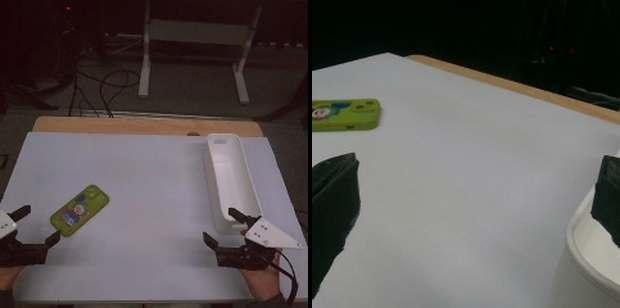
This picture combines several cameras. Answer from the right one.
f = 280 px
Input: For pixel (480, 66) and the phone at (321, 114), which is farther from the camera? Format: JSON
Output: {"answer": "pixel (480, 66)"}
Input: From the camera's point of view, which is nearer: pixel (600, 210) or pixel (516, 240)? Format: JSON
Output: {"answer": "pixel (600, 210)"}
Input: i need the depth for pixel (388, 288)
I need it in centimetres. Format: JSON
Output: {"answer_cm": 19.2}
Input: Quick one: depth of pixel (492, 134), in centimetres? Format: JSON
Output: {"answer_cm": 37.5}
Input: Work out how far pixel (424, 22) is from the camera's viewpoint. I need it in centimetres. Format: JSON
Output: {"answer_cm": 153.9}
